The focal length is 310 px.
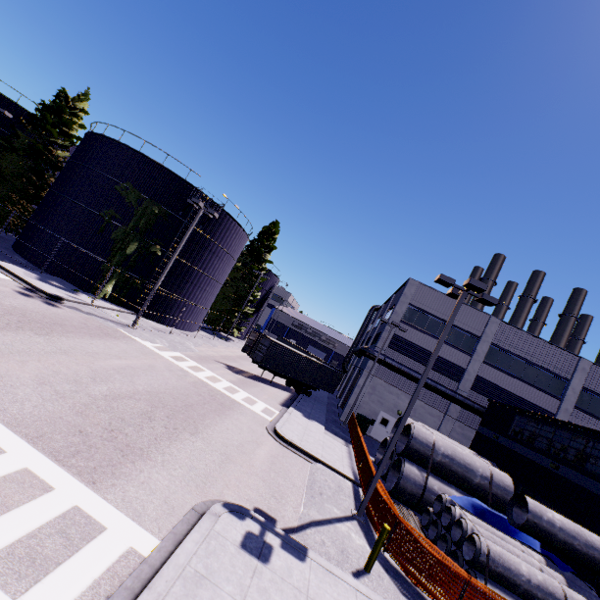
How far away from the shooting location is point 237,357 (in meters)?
34.1

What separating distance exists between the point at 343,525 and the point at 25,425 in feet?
33.0

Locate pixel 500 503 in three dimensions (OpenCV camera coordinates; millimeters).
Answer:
(10200, 10366, 16157)

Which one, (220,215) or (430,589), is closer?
(430,589)

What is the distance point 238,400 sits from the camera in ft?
62.3

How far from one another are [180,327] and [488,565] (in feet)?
91.9

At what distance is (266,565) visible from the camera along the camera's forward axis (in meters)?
7.07

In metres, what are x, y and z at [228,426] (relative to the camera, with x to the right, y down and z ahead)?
(-3.24, 5.80, 14.29)

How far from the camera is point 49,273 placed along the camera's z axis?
24.7 meters

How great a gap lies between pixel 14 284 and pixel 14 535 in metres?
18.0

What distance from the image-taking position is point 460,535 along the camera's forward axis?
12303 millimetres

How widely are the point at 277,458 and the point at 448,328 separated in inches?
359

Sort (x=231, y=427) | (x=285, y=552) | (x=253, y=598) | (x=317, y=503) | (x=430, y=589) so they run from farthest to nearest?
1. (x=231, y=427)
2. (x=317, y=503)
3. (x=430, y=589)
4. (x=285, y=552)
5. (x=253, y=598)

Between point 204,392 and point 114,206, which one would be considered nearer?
point 204,392

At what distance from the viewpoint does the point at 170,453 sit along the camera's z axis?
9.80 meters

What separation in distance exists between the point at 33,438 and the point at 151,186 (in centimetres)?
2340

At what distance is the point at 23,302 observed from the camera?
15.9m

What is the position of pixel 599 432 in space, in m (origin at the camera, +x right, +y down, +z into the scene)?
(14.23, 6.33, 15.13)

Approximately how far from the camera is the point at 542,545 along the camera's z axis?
15245 mm

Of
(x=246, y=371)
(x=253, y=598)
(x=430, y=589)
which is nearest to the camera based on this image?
(x=253, y=598)

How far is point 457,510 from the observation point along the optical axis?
509 inches

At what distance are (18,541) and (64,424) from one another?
3.90m
